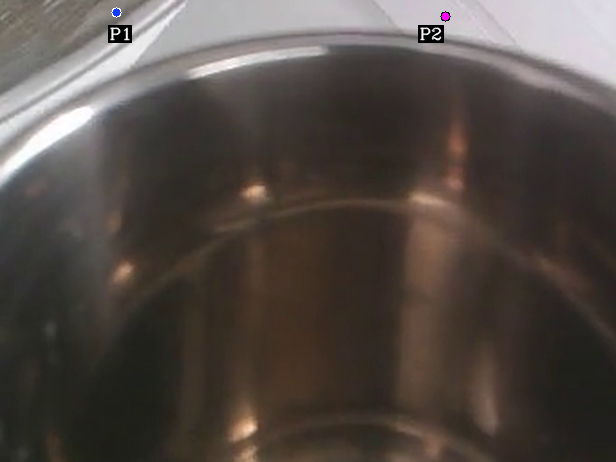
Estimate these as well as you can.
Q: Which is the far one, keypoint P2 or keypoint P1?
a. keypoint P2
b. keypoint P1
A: a
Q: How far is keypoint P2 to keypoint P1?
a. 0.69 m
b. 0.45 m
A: a
